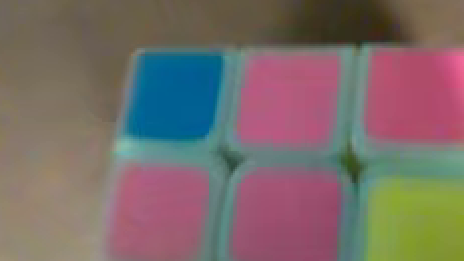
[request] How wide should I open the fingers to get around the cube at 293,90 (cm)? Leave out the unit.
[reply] 1.6
